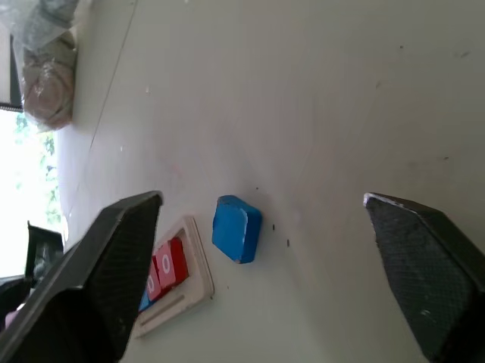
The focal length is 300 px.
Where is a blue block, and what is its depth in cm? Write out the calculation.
Position in the image: (236, 224)
Opposite edges: (229, 258), (242, 200)
Span in the image = sqrt((242 - 229)**2 + (258 - 200)**2) = 59 px
Actual span ~ 3.3 cm
Distance = focal length * actual span / span in the image = 300 * 3.3 / 59 = 16.8 cm
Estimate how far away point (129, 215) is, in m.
0.07
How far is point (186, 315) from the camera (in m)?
0.23
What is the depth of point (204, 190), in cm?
20.4
